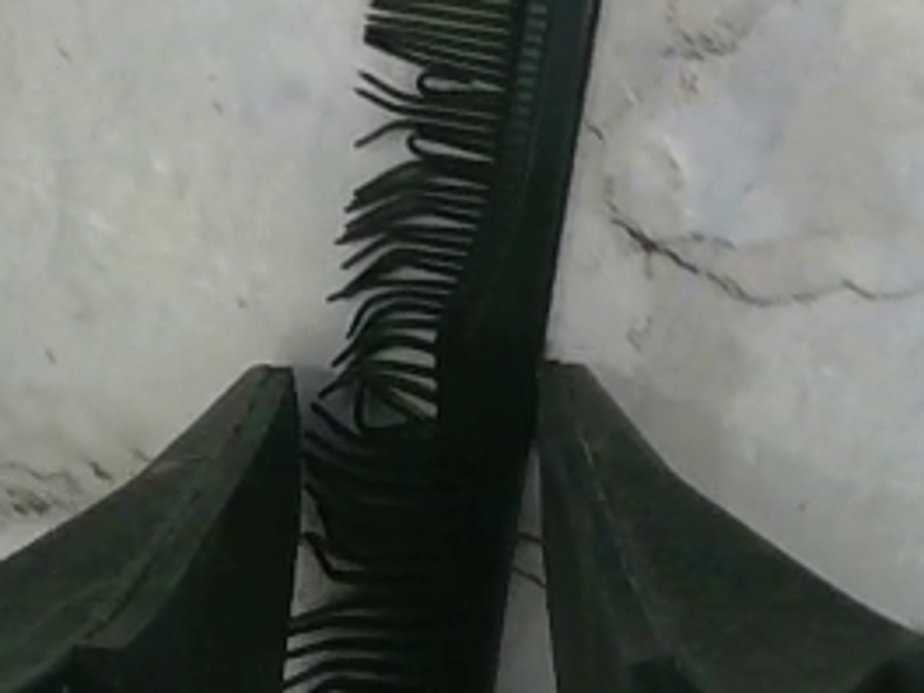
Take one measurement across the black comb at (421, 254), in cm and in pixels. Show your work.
Actual size ≈ 2.3 cm
Edges: (343, 242), (554, 275)
Apparent size = √((554 − 343)² + (275 − 242)²) = 214 px
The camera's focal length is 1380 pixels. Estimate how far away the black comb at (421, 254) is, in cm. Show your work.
Distance from the camera = focal length × actual size / apparent size = 1380 × 2.3 / 214 = 14.8 cm
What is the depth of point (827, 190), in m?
0.15
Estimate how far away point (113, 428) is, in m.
0.15
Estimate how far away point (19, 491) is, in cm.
15.8
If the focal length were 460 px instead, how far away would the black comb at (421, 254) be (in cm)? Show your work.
Distance from the camera = focal length × actual size / apparent size = 460 × 2.3 / 214 = 4.9 cm
